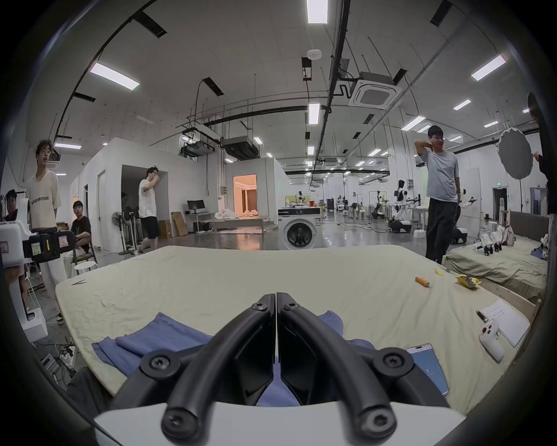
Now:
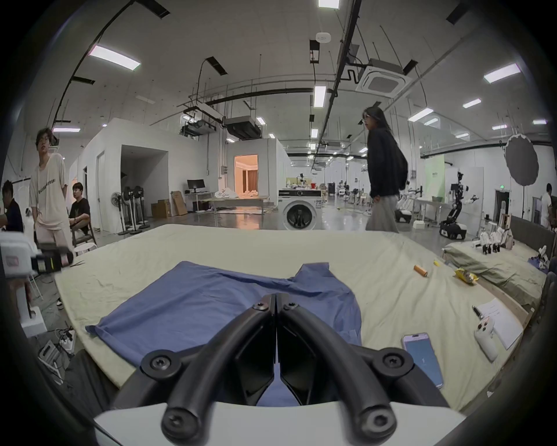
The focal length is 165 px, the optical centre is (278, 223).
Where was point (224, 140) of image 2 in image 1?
[222, 160]
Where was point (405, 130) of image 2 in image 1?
[399, 140]
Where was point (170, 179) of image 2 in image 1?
[170, 200]
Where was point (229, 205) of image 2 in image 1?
[229, 225]
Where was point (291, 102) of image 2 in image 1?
[287, 121]
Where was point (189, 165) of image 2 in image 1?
[189, 186]
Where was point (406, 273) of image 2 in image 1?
[408, 285]
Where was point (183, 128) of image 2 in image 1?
[182, 149]
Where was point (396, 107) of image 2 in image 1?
[389, 118]
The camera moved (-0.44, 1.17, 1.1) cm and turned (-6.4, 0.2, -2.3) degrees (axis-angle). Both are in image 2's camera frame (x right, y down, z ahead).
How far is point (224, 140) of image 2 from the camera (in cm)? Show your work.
Match in image 1: (222, 160)
Lens distortion: too large to triangulate
Depth by eye ≈ 669.1 cm
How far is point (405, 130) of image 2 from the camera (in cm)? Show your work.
Match in image 1: (399, 140)
Lens distortion: too large to triangulate
Depth by eye ≈ 495.6 cm
